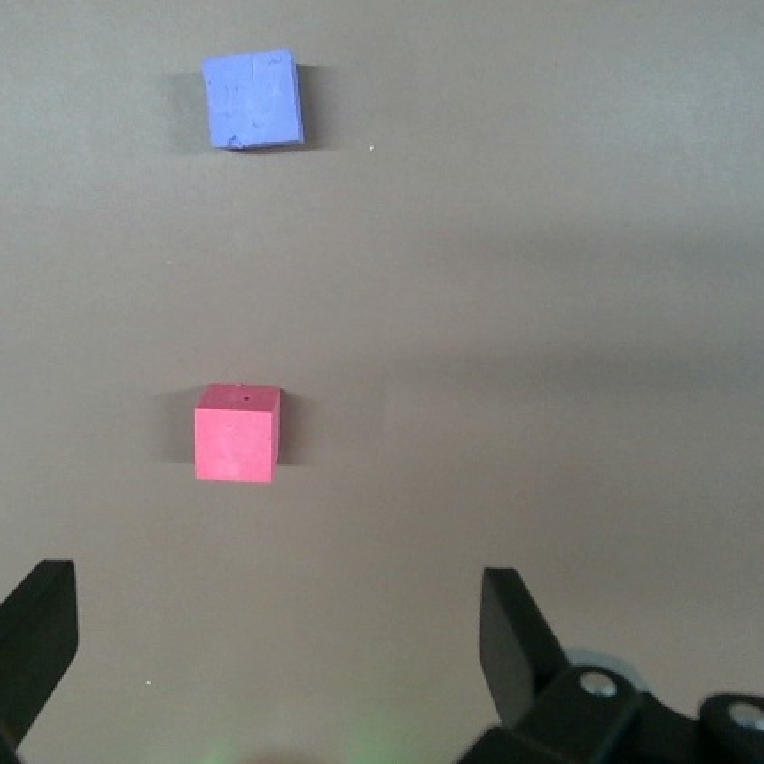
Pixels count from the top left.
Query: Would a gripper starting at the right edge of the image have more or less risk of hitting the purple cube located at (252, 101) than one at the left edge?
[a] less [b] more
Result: a
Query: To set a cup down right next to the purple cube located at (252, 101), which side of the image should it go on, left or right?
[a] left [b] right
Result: a
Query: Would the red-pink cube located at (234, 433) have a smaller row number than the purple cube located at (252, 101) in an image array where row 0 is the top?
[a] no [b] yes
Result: a
